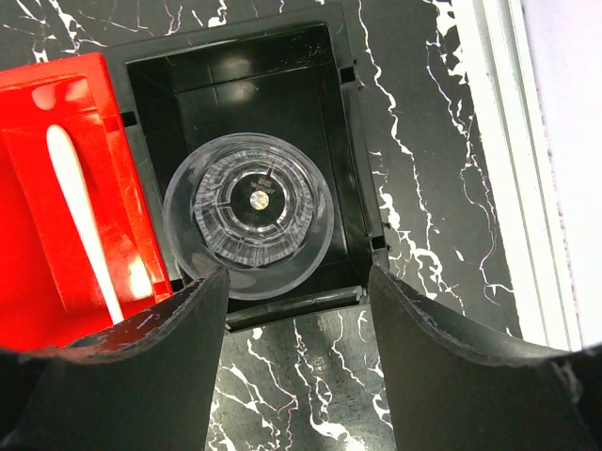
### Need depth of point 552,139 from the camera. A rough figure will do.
About 32 centimeters from the camera.

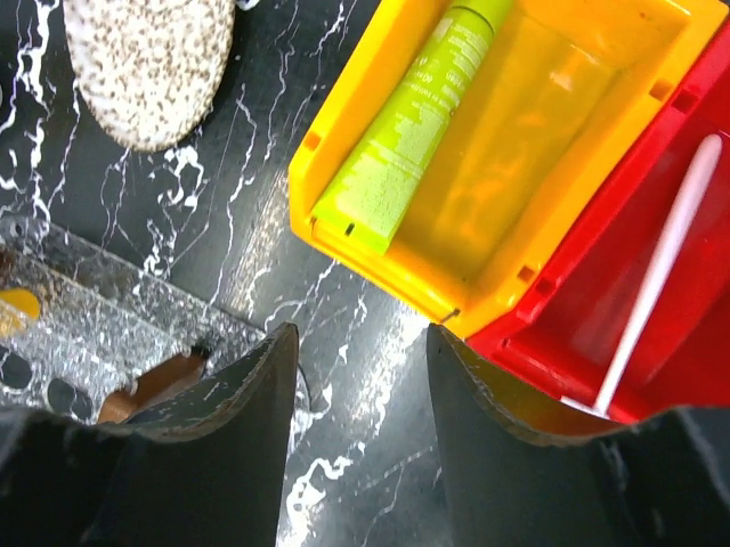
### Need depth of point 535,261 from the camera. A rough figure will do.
About 19 centimeters from the camera.

